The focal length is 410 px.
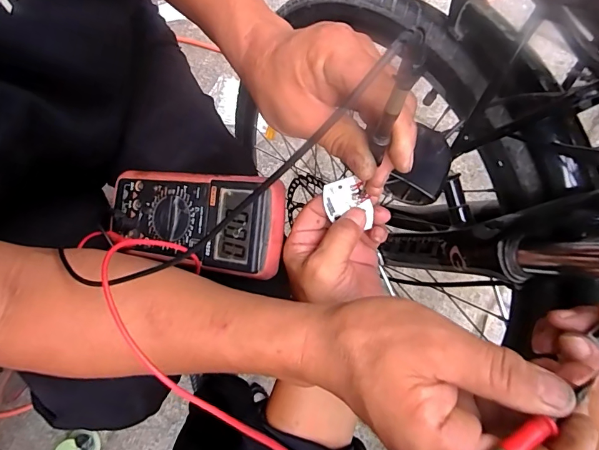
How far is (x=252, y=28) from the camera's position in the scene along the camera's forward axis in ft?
0.967

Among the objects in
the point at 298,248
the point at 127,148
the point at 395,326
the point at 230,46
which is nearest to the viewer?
the point at 395,326

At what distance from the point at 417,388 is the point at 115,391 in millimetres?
270

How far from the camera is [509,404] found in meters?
0.222

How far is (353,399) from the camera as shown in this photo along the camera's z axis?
24.6cm

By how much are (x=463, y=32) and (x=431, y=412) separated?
11.70 inches

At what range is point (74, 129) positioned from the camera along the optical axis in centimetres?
30.6

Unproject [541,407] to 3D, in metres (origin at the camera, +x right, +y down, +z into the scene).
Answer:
(0.117, 0.087, 0.219)

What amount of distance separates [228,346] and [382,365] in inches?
3.85

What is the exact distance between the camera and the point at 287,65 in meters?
0.265

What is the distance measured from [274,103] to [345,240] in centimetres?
11.5

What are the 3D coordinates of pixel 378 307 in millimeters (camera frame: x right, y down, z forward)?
(44, 46, 246)

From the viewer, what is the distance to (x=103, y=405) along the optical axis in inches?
14.32

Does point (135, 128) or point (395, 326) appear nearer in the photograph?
point (395, 326)

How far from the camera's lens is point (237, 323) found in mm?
274

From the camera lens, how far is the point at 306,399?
12.49 inches

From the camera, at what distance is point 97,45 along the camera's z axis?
0.275m

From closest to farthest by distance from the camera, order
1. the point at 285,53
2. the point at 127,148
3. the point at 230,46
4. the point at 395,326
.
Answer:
the point at 395,326, the point at 285,53, the point at 230,46, the point at 127,148

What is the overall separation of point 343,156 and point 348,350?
0.394 feet

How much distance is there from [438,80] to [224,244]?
254 mm

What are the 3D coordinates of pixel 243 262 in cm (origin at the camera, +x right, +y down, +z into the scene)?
(-4.9, 3.0, 34.9)

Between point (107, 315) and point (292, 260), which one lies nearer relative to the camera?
point (107, 315)
